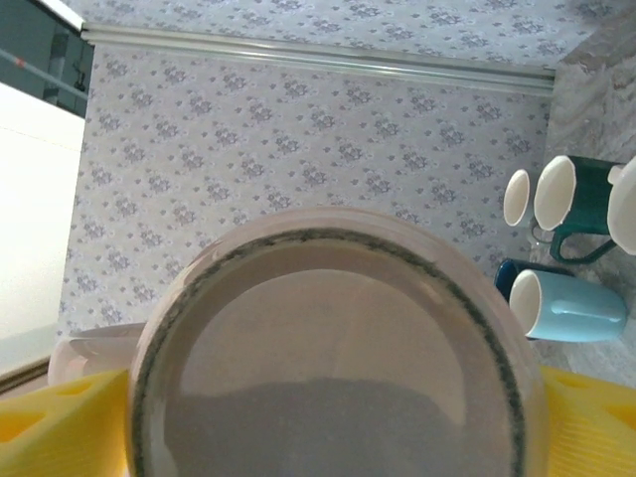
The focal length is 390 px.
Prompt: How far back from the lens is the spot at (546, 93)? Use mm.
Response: The camera is 743 mm from the spot at (546, 93).

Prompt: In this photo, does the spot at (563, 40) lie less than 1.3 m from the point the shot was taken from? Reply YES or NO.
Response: YES

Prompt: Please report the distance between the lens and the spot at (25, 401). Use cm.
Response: Around 7.3 cm.

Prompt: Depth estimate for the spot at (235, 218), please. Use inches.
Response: About 31.5 in.

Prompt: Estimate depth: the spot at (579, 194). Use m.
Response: About 0.385 m.

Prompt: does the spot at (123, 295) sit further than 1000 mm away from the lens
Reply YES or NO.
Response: NO

